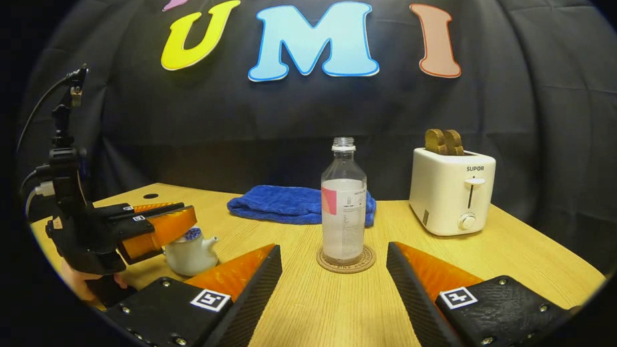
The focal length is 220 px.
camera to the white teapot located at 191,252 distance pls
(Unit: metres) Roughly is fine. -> 0.22 m.
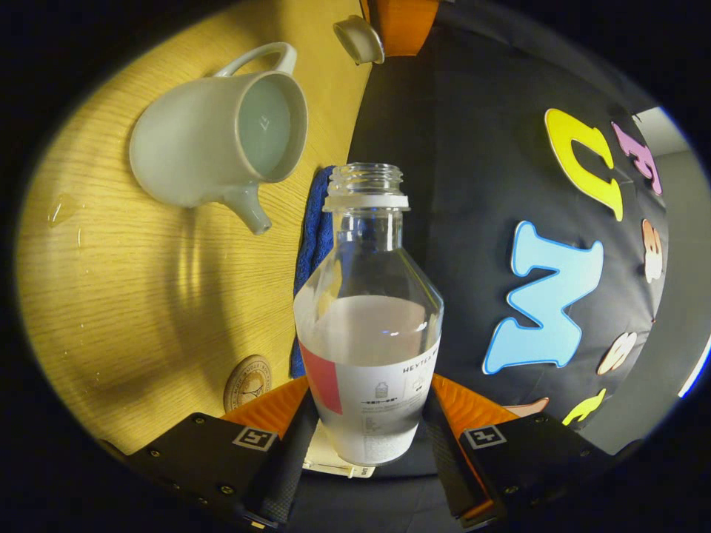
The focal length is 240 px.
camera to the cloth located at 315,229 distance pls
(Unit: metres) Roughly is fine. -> 0.30 m.
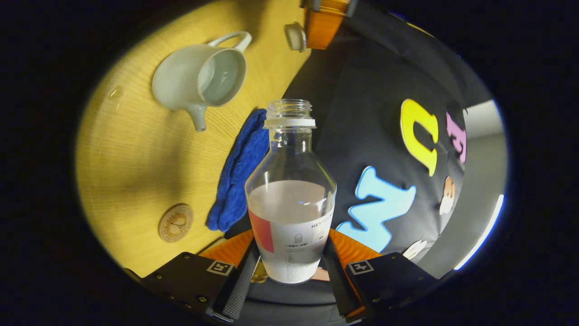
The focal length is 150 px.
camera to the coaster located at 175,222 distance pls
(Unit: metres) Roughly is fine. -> 0.14 m.
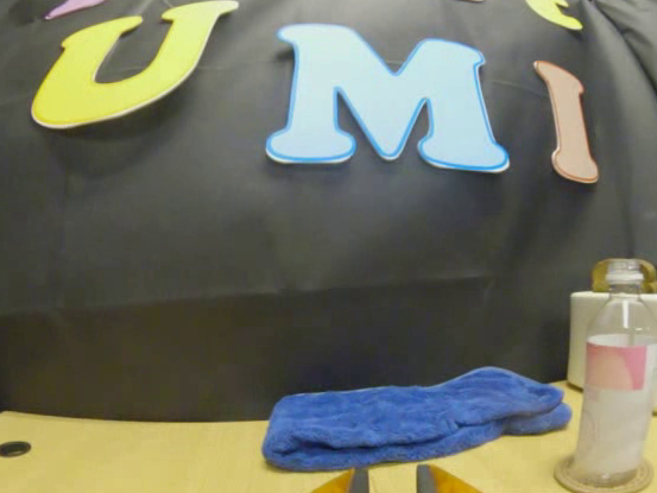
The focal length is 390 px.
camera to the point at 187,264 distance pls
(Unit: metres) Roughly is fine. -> 0.46 m.
